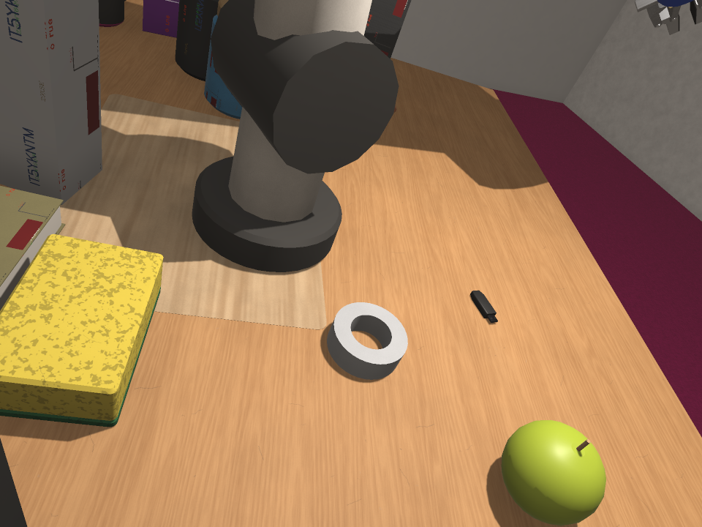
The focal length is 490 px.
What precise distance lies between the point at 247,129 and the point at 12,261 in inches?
6.82

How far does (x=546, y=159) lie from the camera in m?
3.184

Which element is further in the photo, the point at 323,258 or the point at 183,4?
the point at 183,4

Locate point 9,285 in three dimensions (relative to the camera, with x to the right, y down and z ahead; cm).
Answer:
(-21.3, 1.3, 30.6)

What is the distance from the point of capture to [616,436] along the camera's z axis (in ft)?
1.271

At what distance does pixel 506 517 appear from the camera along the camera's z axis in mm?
309

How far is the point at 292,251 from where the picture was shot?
38.7 cm

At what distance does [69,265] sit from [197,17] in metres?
0.378

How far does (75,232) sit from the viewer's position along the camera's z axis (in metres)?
0.369

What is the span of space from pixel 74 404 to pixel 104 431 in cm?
2.6

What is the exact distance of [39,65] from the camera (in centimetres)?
31.4

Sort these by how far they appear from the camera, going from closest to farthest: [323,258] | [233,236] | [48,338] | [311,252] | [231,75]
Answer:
[48,338] < [231,75] < [233,236] < [311,252] < [323,258]

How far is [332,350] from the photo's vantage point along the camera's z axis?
1.168ft

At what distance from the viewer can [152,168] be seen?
1.484 ft

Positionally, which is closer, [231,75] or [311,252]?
[231,75]

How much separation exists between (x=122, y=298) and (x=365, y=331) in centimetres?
17.7

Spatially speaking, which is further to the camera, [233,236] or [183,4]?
[183,4]

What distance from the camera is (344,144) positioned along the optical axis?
1.146ft

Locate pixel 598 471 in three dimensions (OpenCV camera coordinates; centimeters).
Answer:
(14.5, 12.2, 28.9)

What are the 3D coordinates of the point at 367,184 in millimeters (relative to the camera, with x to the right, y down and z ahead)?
(18, -88, 549)

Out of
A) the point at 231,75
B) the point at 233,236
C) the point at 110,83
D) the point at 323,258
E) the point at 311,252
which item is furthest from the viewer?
the point at 110,83

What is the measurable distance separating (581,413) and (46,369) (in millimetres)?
375

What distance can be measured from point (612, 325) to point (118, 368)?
453 mm
